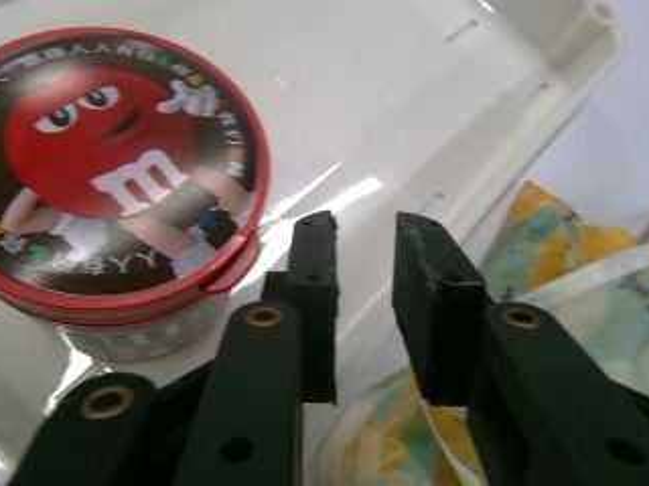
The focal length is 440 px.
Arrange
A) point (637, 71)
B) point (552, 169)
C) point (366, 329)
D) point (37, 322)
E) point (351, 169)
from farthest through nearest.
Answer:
point (637, 71) > point (552, 169) > point (351, 169) > point (366, 329) > point (37, 322)

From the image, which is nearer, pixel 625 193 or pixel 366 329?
pixel 366 329

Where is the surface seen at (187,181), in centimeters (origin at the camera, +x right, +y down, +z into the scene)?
(-2.8, -1.3, 9.1)

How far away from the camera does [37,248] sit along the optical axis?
79mm

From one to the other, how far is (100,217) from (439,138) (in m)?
0.17

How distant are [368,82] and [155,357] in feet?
0.53

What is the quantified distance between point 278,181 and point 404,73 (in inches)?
3.88

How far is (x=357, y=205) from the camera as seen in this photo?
0.627 ft

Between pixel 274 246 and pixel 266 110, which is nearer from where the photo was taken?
pixel 274 246

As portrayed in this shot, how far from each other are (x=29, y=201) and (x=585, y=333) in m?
0.14

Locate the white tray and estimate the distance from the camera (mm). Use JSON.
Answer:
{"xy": [378, 82], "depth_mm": 223}

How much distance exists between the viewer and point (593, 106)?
0.27 meters

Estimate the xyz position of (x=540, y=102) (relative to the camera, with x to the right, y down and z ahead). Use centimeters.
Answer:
(12.3, -8.0, 25.0)

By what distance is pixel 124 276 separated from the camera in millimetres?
81

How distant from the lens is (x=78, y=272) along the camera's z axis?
7.9cm

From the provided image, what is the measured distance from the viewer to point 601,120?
263mm

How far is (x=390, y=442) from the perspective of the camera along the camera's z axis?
136 mm

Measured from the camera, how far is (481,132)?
0.750 feet
